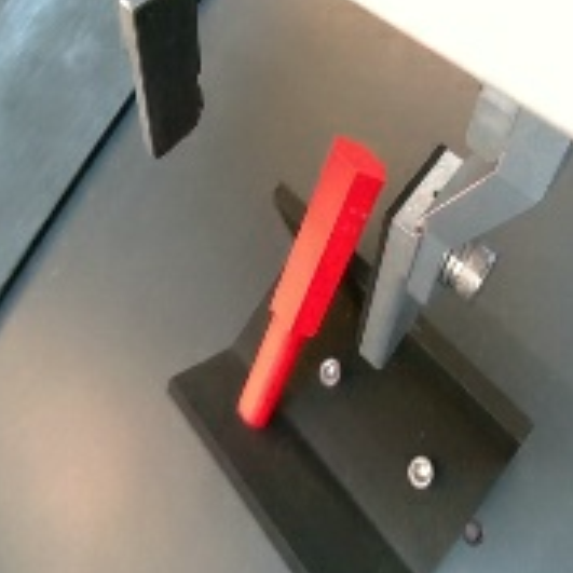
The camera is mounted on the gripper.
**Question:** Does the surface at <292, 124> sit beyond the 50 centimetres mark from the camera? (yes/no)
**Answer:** no

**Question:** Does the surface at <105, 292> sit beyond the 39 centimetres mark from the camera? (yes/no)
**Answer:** no

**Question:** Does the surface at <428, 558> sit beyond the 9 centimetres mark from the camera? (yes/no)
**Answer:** yes

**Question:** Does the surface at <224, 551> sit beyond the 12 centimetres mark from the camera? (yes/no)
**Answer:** yes

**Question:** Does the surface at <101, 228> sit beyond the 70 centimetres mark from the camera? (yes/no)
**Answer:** no

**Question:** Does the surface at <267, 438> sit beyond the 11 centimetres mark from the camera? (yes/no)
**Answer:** yes

